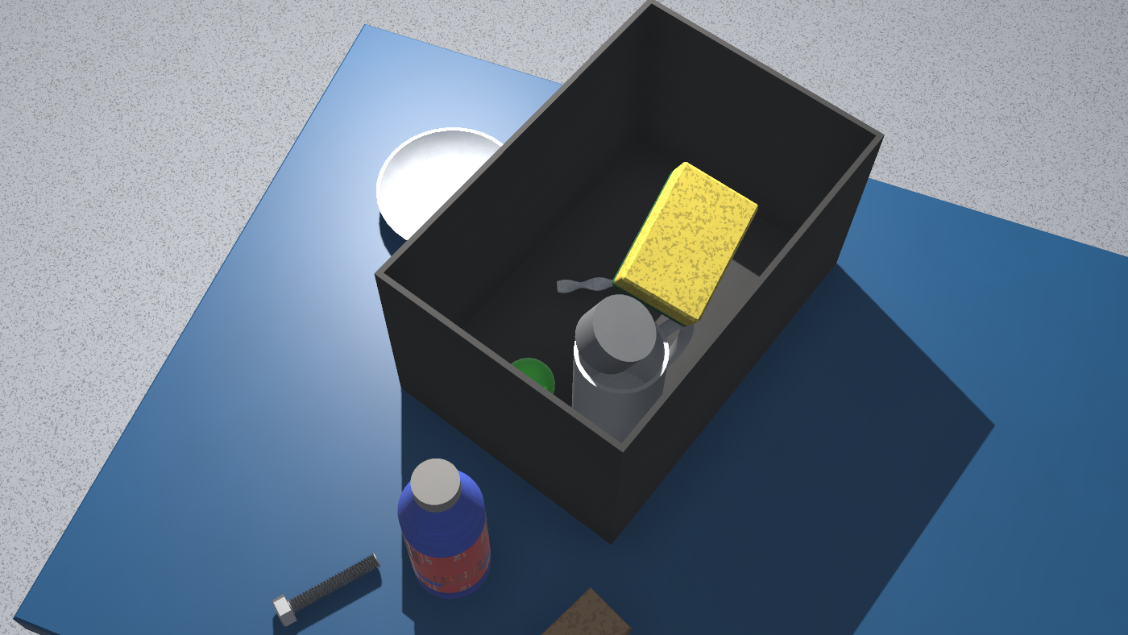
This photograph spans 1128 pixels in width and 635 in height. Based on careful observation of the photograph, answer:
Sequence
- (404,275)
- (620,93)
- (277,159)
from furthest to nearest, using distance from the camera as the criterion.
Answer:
(277,159)
(620,93)
(404,275)

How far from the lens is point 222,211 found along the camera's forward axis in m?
2.064

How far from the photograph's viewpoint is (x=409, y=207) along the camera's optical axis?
1.050 m

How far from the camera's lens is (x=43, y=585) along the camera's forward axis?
902 mm

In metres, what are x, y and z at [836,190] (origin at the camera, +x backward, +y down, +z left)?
(-0.863, -0.085, -0.183)

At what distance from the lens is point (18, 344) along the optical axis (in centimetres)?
194.6

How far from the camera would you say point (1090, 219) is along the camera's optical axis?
6.799ft

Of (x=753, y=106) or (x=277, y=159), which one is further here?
(x=277, y=159)

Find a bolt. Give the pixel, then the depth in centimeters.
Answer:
(321, 590), 88.8 centimeters

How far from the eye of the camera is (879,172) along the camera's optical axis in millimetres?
2113

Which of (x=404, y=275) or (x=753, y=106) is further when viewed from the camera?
(x=753, y=106)

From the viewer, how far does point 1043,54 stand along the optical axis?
2.236 meters

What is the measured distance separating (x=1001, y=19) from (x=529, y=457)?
5.603ft

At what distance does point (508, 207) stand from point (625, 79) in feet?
0.465

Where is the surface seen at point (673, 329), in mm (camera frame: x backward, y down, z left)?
(-909, 8, -78)

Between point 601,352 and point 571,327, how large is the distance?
0.483 ft

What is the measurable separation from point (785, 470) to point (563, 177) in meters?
0.278

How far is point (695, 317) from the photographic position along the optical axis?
881 millimetres

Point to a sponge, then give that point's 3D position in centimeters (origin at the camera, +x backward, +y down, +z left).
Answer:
(685, 245), at (-88.5, -5.0, -8.3)
